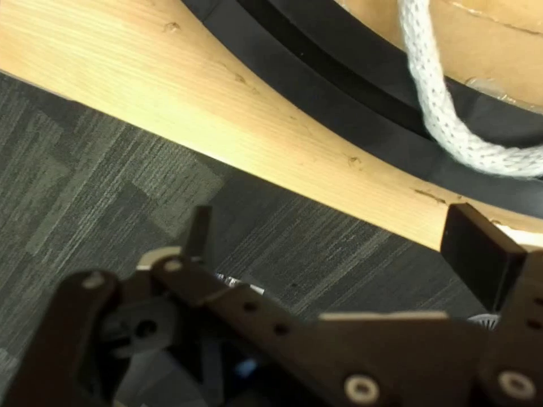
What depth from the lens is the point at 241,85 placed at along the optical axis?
1.112 feet

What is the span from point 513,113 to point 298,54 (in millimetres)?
142

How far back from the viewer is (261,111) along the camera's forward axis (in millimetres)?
344

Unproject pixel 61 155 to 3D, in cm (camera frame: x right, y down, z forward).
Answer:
(-63.8, -14.7, 124.3)

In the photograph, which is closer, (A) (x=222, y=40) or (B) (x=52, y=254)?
(A) (x=222, y=40)

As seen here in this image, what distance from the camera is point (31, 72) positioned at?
1.215ft

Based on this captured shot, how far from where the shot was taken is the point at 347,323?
95 mm

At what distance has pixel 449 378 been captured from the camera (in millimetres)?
79

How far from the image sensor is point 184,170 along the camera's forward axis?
1191mm

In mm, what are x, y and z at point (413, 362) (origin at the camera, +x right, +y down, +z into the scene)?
(29, 32, 84)

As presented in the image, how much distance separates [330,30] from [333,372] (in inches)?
9.13

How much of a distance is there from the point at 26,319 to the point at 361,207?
4.956 feet

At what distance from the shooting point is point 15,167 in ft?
4.210

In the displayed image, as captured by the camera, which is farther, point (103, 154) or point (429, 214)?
point (103, 154)

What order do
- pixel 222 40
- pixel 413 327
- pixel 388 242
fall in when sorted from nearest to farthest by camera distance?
1. pixel 413 327
2. pixel 222 40
3. pixel 388 242

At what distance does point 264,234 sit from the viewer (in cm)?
121.1

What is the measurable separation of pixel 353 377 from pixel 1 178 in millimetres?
1515
